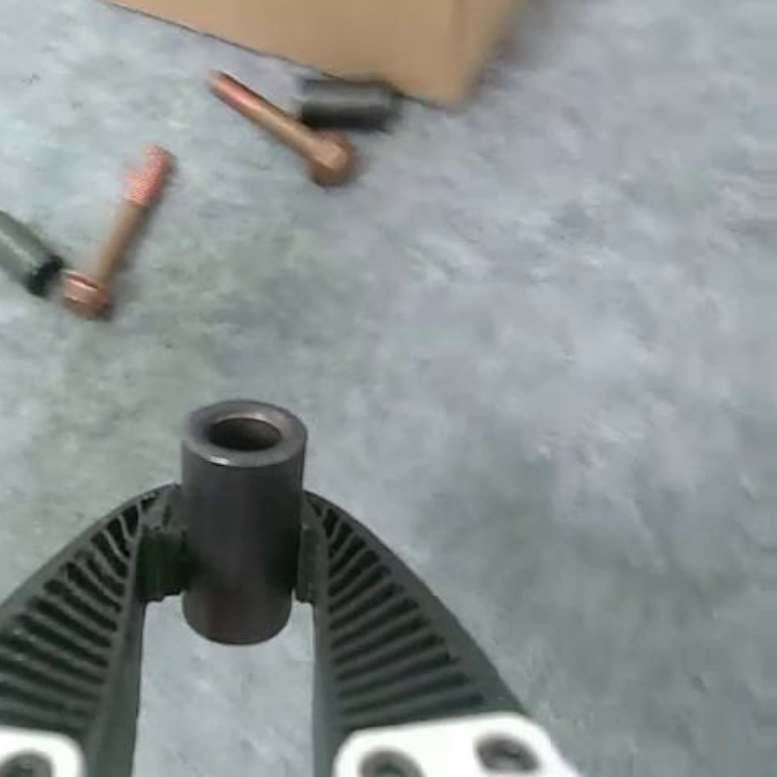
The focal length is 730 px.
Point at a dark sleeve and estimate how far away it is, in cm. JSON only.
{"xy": [242, 501], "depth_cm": 10.6}
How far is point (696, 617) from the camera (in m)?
0.201
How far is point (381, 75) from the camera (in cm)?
28.4
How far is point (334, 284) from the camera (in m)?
0.258
